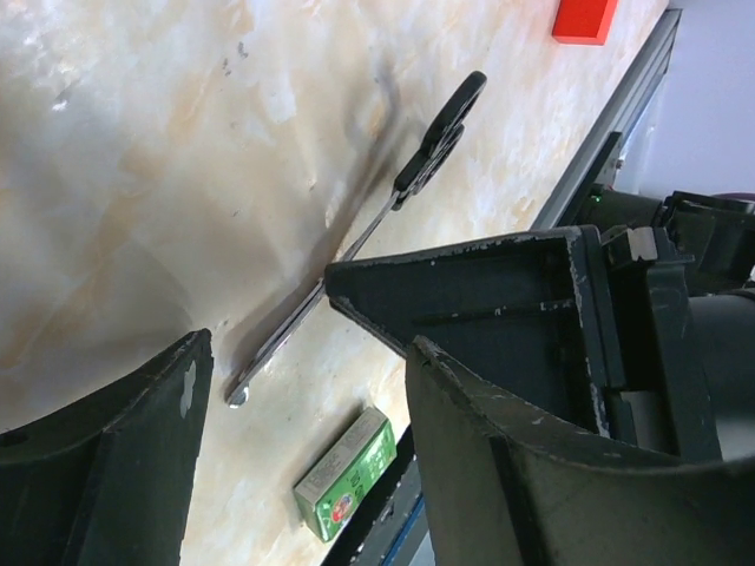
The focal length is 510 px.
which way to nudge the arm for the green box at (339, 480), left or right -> Compared with the jaws, the green box at (339, 480) is off to the right.
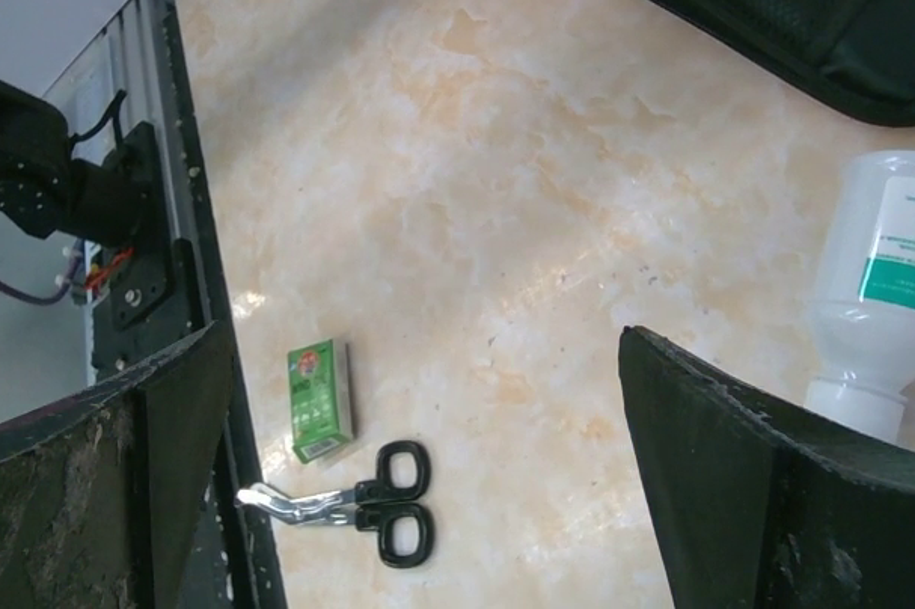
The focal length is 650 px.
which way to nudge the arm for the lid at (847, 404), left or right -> Compared with the jaws, the lid at (847, 404) is off to the right.
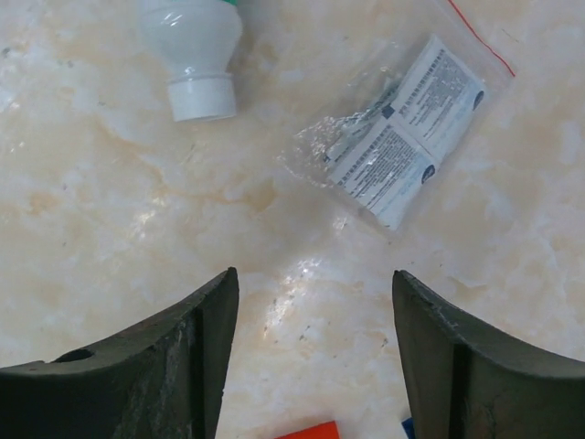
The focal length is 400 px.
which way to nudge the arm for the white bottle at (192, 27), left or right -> Compared with the jaws, the white bottle at (192, 27) is off to the left.
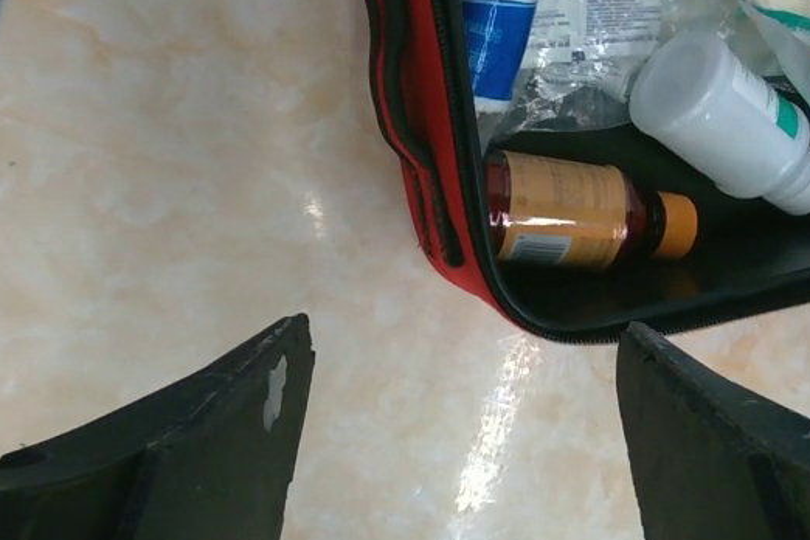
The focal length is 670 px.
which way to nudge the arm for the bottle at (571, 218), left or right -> Compared with the jaws, the bottle at (571, 218) is off to the right.
